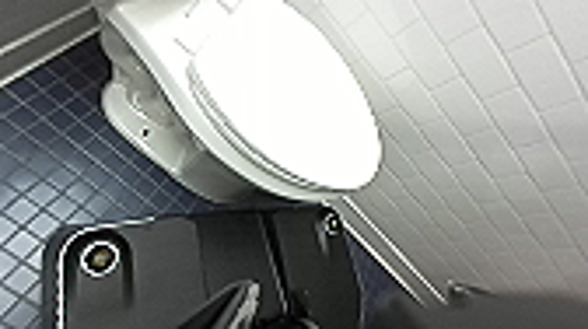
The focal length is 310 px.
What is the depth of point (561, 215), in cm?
79.0
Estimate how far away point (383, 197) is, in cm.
107.1
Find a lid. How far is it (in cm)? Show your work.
Position in the image: (278, 85)
Endpoints: (221, 32), (370, 181)
Span in pixels = sqrt((370 - 221)^2 + (181 - 32)^2) = 211 px
Real span: about 40.5 cm
Distance = focal length * real span / span in pixels = 310 * 40.5 / 211 = 59.5 cm
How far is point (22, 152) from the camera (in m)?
0.712
